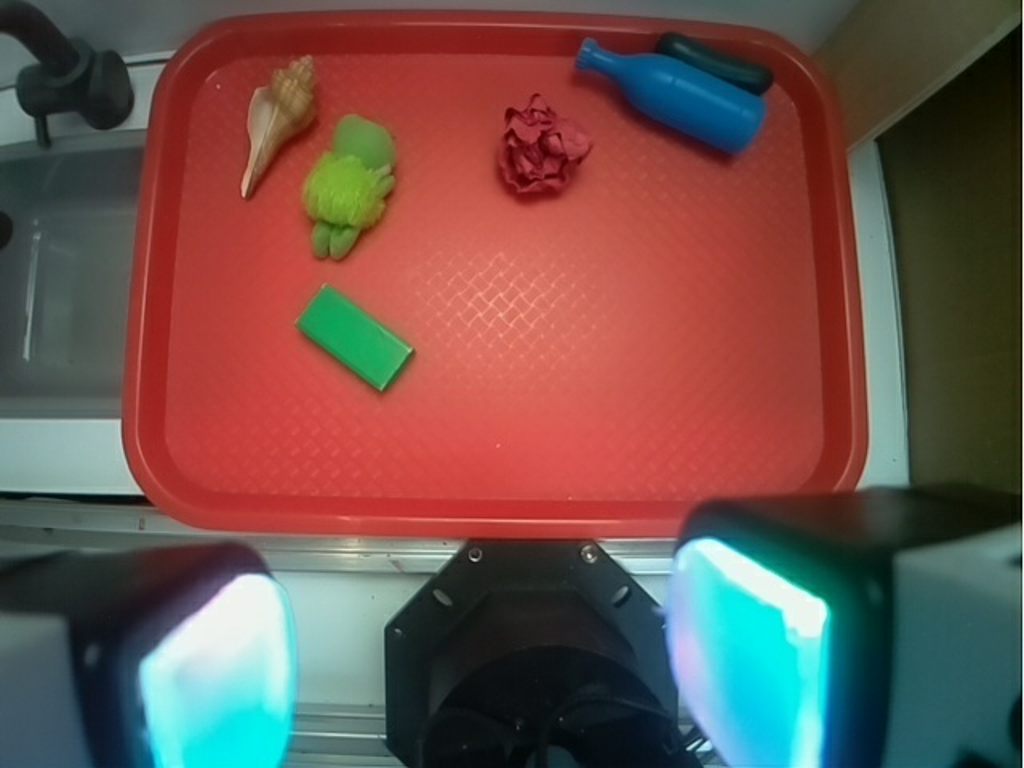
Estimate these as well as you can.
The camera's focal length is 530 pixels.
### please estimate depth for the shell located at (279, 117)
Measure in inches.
About 11.5 in.

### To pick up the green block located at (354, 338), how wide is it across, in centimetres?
The green block located at (354, 338): about 2.9 cm.

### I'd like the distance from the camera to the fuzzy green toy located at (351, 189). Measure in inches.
Close to 11.1 in.

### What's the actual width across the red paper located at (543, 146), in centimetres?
Close to 4.7 cm.

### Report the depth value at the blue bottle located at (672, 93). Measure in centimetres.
The blue bottle located at (672, 93) sits about 29.1 cm away.

